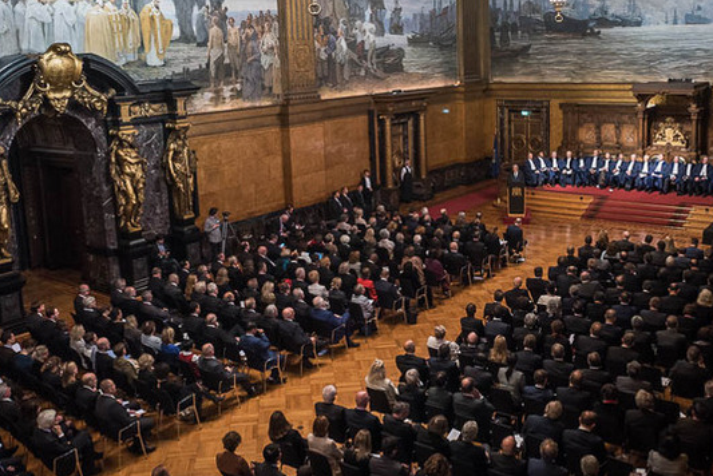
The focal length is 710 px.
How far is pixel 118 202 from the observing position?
14425 millimetres

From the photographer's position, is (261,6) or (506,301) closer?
(506,301)

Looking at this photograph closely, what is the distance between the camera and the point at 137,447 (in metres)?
9.34

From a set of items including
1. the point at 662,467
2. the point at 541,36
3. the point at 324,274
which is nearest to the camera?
the point at 662,467

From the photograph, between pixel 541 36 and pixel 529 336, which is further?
pixel 541 36

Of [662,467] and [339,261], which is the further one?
[339,261]

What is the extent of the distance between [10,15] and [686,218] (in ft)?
52.7

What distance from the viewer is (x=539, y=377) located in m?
8.59

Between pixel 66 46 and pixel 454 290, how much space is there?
28.6 feet

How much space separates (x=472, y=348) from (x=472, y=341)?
300 millimetres

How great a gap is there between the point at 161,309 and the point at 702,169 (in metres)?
14.6

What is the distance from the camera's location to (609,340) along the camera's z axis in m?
9.88

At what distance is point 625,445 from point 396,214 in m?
12.3

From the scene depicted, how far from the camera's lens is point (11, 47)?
1271 centimetres

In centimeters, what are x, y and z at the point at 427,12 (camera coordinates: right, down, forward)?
(224, -710, 2169)

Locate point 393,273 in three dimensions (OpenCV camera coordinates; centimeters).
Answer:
(74, 67, 1400)

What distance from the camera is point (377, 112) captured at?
66.7 feet

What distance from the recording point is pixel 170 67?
15086mm

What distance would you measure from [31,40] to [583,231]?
1352 centimetres

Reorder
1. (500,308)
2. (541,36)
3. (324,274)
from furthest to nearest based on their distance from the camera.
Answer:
(541,36), (324,274), (500,308)

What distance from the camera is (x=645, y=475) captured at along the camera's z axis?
7.10 m

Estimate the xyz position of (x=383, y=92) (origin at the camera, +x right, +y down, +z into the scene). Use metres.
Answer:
(0.79, -4.26, 20.45)

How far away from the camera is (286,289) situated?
1286 centimetres
